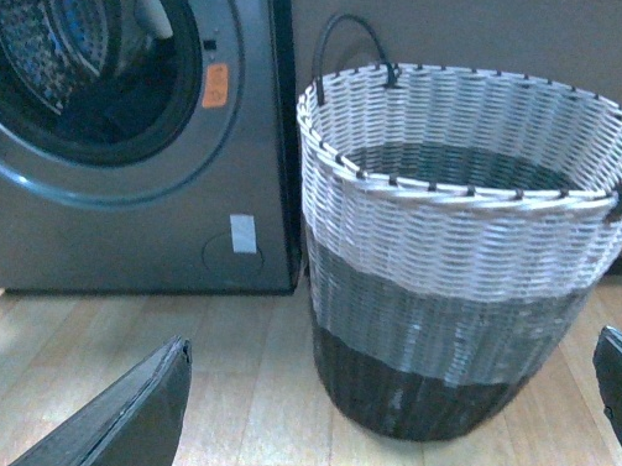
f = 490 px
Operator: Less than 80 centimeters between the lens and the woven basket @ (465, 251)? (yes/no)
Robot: yes
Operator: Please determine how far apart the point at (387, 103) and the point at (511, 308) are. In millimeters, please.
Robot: About 390 millimeters apart.
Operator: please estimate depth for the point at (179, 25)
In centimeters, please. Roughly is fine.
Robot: Its depth is about 71 centimeters.
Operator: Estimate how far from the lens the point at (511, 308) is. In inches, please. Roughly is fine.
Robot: The depth is 20 inches.
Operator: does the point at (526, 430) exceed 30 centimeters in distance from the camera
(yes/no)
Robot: yes
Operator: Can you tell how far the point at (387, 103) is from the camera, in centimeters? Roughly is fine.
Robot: It's about 76 centimeters away.
